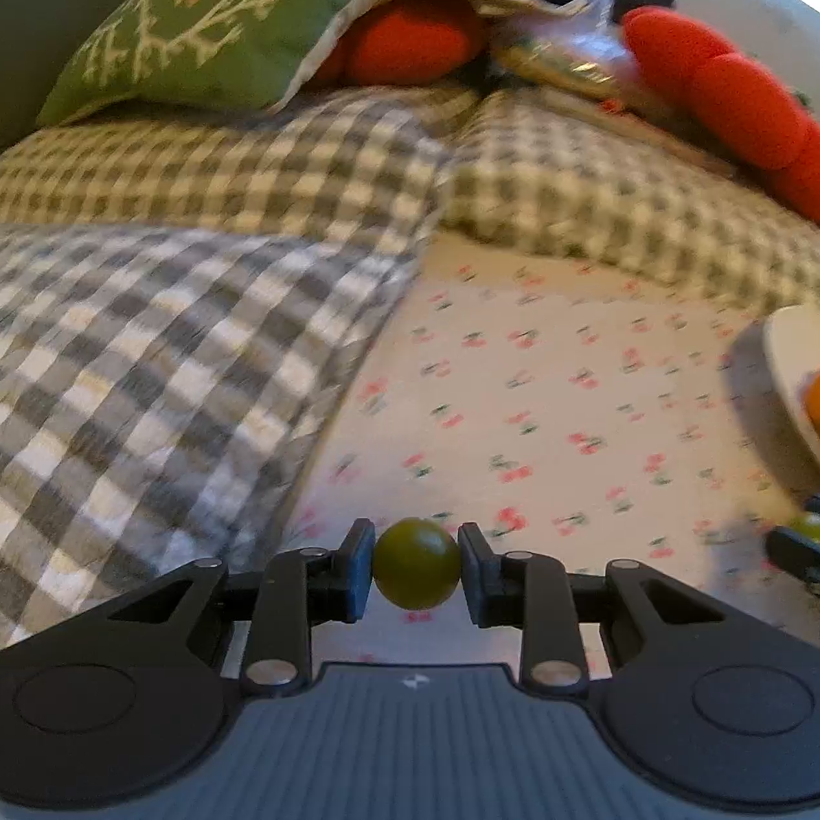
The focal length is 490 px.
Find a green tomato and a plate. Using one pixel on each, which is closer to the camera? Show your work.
Green tomato: at (417, 565), depth ≈ 13.6 cm
Plate: at (786, 348), depth ≈ 25.9 cm
Depths: 13.6 < 25.9
Closer: green tomato
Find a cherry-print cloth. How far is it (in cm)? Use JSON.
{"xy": [559, 393], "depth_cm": 25.8}
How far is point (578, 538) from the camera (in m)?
0.21
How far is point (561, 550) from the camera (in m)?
0.20
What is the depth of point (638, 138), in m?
0.38
